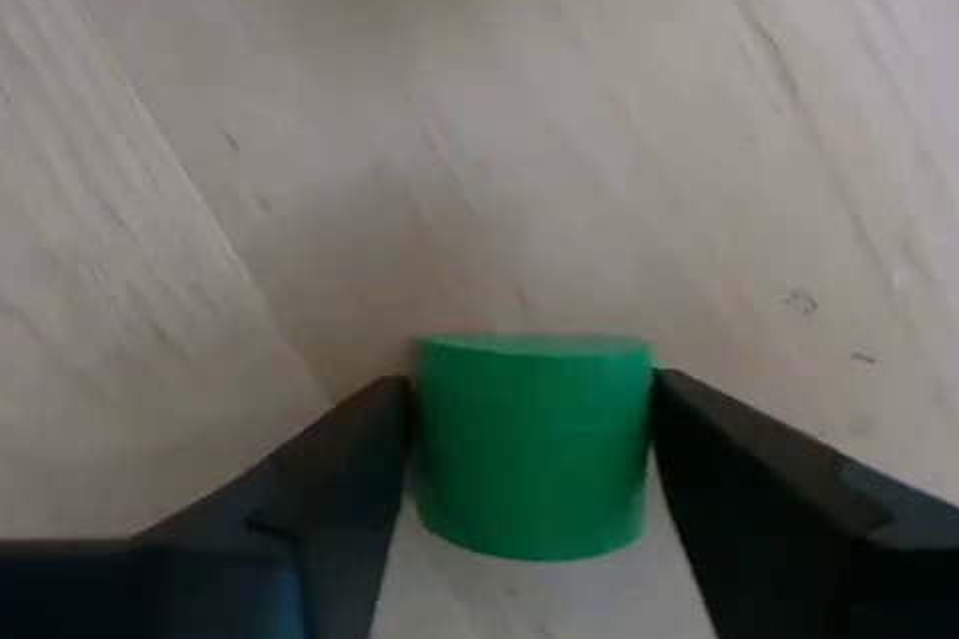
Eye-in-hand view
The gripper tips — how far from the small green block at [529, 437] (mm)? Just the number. 21
